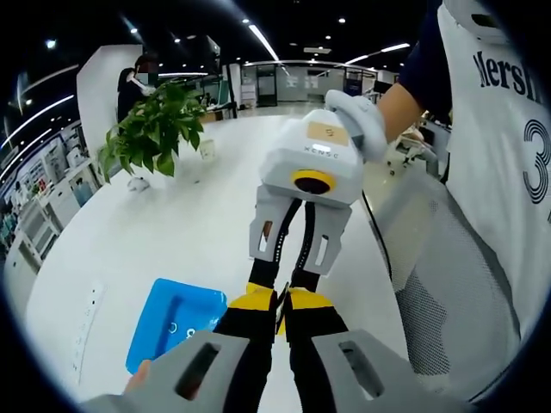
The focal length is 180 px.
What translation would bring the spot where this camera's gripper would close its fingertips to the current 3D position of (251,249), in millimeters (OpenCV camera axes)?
(-26, -22, 35)

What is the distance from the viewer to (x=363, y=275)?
0.271 metres

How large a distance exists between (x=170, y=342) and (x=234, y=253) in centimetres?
20.6

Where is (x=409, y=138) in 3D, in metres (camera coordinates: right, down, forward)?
(1.578, -0.820, 1.658)

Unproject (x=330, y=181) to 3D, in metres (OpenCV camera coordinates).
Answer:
(0.030, -0.015, 0.103)

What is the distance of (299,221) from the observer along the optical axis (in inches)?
15.28

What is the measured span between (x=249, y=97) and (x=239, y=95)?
0.353m

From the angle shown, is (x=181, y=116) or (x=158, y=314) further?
(x=181, y=116)

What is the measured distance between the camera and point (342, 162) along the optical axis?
9.4 cm

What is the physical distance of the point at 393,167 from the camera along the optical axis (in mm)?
2243

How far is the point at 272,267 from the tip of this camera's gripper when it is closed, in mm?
34

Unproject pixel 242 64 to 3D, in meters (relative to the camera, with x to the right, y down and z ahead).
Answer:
(-1.232, -4.822, 4.681)

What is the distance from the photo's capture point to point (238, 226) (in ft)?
1.260

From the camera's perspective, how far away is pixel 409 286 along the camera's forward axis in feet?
0.782

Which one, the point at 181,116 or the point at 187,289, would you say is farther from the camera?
the point at 181,116

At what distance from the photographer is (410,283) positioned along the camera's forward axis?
24.0 cm

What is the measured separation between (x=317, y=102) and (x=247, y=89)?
2444mm

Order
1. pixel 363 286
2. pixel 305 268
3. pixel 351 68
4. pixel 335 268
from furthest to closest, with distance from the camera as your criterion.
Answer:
pixel 351 68 → pixel 335 268 → pixel 363 286 → pixel 305 268

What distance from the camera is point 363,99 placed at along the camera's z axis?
101 mm

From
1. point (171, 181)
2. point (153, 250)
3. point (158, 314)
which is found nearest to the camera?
point (158, 314)

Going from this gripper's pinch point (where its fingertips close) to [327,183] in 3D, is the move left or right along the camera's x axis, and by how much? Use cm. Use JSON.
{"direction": "right", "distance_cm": 2.6}

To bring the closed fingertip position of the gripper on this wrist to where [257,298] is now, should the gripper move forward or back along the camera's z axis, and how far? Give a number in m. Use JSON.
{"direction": "back", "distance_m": 0.019}

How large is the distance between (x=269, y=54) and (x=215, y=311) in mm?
6453

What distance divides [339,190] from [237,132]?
107.7 centimetres

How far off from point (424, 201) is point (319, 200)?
260 mm

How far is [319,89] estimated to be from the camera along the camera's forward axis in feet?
16.677

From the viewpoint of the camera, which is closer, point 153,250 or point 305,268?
point 305,268
